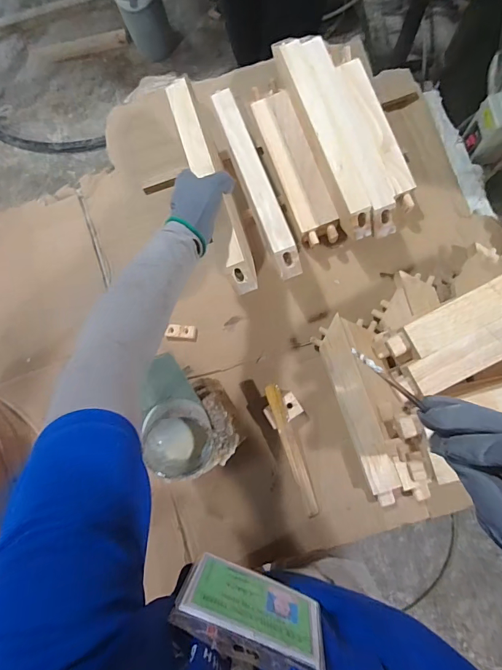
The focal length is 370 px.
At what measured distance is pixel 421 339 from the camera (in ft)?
1.467

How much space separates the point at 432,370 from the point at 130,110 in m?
0.659

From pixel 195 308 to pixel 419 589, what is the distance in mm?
1235

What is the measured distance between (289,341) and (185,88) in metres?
0.390

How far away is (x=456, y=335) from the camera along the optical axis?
44.8 cm

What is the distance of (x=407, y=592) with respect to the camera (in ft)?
4.005

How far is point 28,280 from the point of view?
69.2 centimetres

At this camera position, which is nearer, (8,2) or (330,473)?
(330,473)

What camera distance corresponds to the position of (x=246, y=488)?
598 mm

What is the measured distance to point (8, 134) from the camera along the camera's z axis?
61.80 inches

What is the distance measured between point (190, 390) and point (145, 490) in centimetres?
19.9

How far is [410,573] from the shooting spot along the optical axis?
122.6cm

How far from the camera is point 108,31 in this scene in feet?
5.016

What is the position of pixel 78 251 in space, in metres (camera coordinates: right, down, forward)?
(-0.310, -0.149, 0.675)

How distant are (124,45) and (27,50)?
420 mm

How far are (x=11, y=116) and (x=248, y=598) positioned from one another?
1.990 meters

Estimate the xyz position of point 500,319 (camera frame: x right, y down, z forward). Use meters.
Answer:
(0.294, -0.018, 0.444)

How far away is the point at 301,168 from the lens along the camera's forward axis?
586 millimetres

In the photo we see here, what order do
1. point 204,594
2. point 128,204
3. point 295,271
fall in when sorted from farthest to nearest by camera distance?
point 128,204 > point 295,271 > point 204,594

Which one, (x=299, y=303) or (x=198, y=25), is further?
(x=198, y=25)

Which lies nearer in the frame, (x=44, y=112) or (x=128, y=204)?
(x=128, y=204)

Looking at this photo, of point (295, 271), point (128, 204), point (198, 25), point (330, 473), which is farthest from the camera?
point (198, 25)

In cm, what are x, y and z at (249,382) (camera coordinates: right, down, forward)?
(-0.2, 7.9, 61.3)
